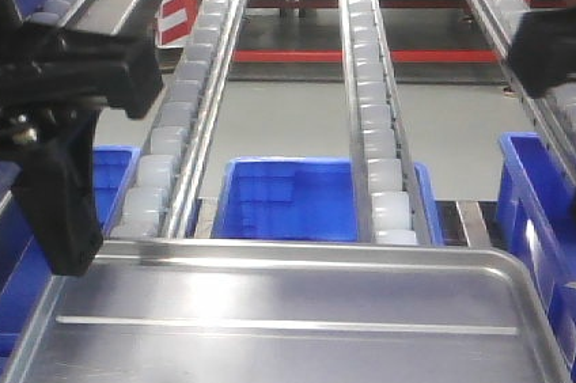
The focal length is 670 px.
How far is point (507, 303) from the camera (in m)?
0.33
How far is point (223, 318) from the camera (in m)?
0.32
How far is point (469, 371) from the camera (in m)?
0.29
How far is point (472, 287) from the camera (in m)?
0.34
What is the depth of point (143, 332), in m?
0.32
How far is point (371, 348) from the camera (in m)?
0.31
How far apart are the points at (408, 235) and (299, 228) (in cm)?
76.5
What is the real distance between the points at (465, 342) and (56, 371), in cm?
18.6
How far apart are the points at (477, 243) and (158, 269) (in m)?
0.90
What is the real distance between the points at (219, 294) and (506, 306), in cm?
14.2
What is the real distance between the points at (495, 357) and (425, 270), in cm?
5.9
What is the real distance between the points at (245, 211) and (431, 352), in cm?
84.4
